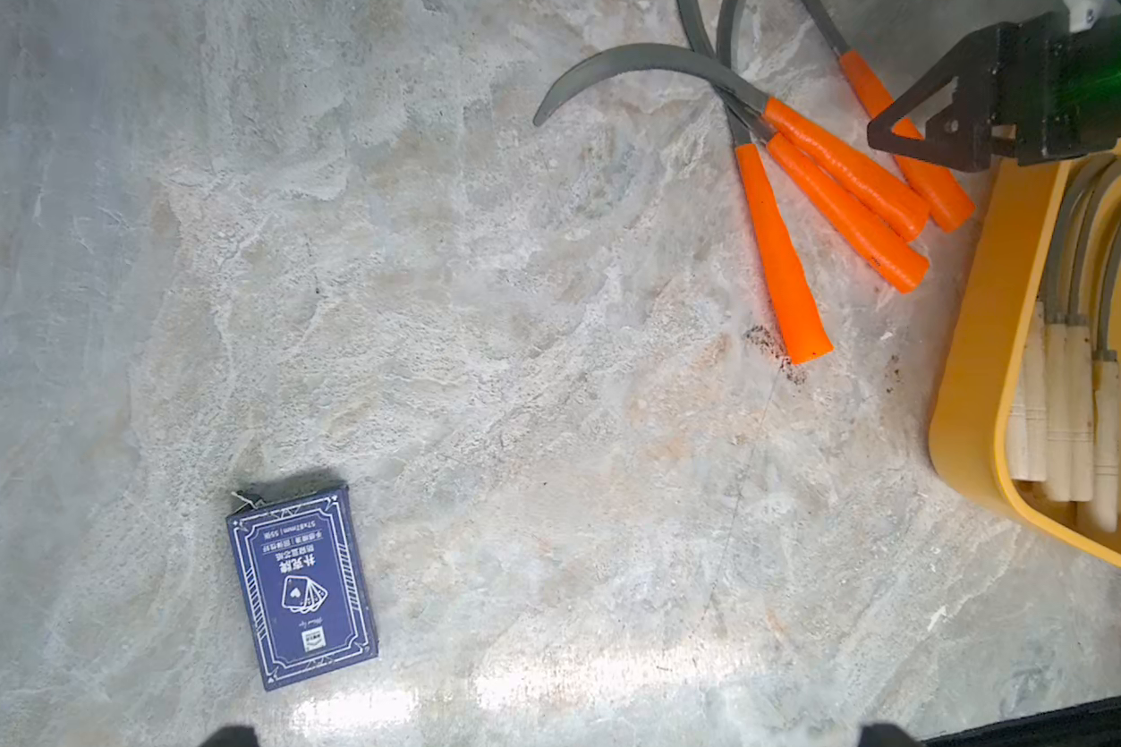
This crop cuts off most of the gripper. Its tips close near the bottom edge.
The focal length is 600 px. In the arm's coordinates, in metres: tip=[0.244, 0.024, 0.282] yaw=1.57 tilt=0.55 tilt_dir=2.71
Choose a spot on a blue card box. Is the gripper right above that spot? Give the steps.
Blue card box: at (302, 588)
Where the gripper would land: (441, 506)
Gap right in the picture: about -0.075 m
Gap up in the picture: about -0.036 m
Picture right, in the arm's axes = (cos(yaw), sin(yaw)) = (cos(1.57), sin(1.57)) = (0.001, 1.000)
Picture up, in the arm's axes = (-sin(yaw), cos(yaw)) = (-1.000, 0.001)
Move = gap right * picture right + gap up * picture up = -0.075 * (0.001, 1.000) + (-0.036) * (-1.000, 0.001) = (0.036, -0.075) m
Target = tip + move = (0.244, 0.024) + (0.036, -0.075) = (0.280, -0.051) m
Length of the move = sqrt(0.036^2 + (-0.075)^2) = 0.083 m
Lined up (within 0.02 m)? 0.083 >= 0.02, so no
